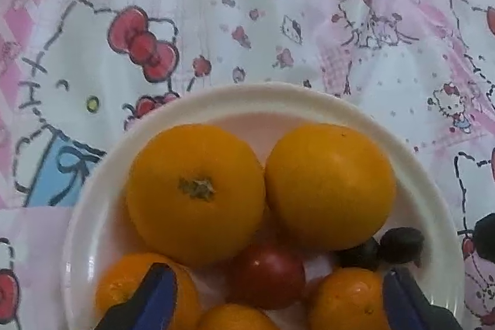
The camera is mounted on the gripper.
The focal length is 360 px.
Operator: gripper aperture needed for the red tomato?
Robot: 3.6 cm
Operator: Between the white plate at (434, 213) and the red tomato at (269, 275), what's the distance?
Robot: 10.2 cm
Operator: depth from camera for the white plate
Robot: 18.8 cm
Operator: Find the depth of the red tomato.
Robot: 14.8 cm
